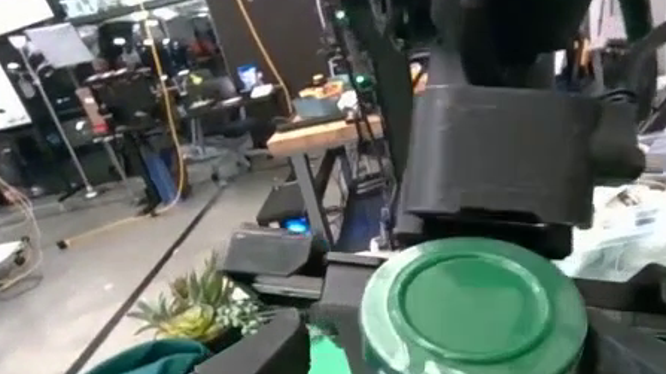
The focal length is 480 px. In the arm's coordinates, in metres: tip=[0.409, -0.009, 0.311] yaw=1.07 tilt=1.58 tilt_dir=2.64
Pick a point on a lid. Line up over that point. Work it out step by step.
Lid: pixel (473, 315)
Spot straight below the gripper: (437, 335)
Error right in the image: about 0.008 m
Error up in the image: about -0.012 m, after correcting for the viewing angle (in raw pixels, the point is above the landing spot)
Image right, in the arm's axes = (cos(yaw), sin(yaw)) = (cos(1.07), sin(1.07)) = (0.480, 0.877)
Image up, in the arm's axes = (-sin(yaw), cos(yaw)) = (-0.877, 0.480)
Move = error right * image right + error up * image up = 0.008 * (0.480, 0.877) + (-0.012) * (-0.877, 0.480) = (0.014, 0.001) m
Target = tip + move = (0.409, -0.009) + (0.014, 0.001) = (0.423, -0.008) m
Length of the move = sqrt(0.014^2 + 0.001^2) = 0.014 m
Already lined up (within 0.02 m)? 0.014 < 0.02, so yes
